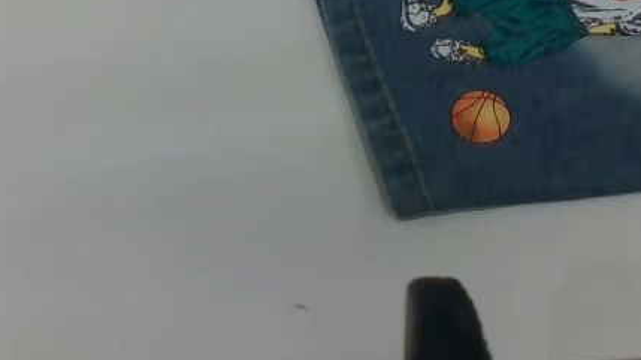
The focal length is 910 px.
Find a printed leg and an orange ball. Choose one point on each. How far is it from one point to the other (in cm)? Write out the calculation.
Printed leg: at (454, 50), depth ≈ 41.2 cm
Orange ball: at (481, 115), depth ≈ 39.4 cm
Difference across the image ≈ 3.1 cm
Depth difference = 41.2 - 39.4 = 1.8 cm
Straight-line distance = sqrt(difference across the image^2 + depth difference^2) = sqrt(3.1^2 + 1.8^2) = 3.6 cm
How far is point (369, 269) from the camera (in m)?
0.366
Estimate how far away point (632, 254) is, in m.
0.359
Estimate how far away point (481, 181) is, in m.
0.378
